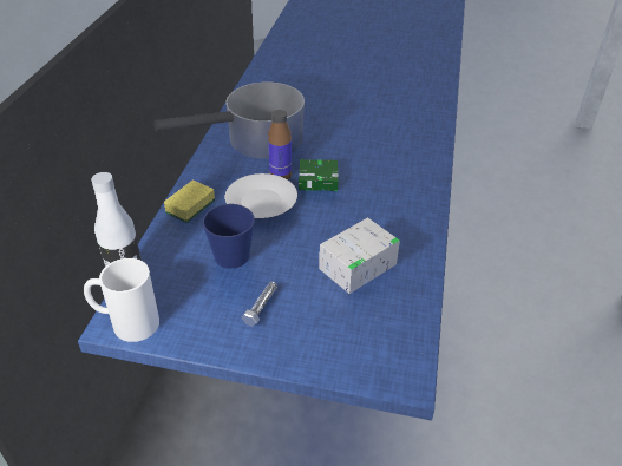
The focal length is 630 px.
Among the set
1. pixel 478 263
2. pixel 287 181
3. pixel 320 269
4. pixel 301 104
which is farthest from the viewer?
pixel 478 263

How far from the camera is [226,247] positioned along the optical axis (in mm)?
1070

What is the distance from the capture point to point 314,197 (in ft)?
4.172

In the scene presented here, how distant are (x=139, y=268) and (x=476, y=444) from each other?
4.320ft

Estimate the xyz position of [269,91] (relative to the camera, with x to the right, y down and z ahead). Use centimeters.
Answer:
(-9.4, -32.4, 144.5)

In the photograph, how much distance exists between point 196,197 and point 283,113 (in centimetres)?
23.5

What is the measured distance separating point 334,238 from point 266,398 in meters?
1.058

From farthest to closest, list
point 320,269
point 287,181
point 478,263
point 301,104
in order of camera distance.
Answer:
1. point 478,263
2. point 301,104
3. point 287,181
4. point 320,269

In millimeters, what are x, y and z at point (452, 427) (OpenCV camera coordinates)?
(427, 588, 1935)

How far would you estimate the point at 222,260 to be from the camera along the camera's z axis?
3.612 feet

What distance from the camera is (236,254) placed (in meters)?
1.089

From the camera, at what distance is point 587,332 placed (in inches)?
87.62

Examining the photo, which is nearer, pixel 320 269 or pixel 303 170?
pixel 320 269

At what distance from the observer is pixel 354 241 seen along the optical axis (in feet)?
3.567

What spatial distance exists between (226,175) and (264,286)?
33.5 centimetres

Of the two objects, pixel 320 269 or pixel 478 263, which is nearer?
pixel 320 269

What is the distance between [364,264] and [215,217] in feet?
0.904

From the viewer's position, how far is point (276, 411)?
77.37 inches

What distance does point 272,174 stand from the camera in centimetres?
130.6

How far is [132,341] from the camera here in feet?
3.249

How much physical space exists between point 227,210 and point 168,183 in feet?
2.905

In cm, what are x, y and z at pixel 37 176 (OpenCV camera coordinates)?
(-55.0, -11.4, 125.7)

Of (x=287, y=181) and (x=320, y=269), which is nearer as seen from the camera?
(x=320, y=269)
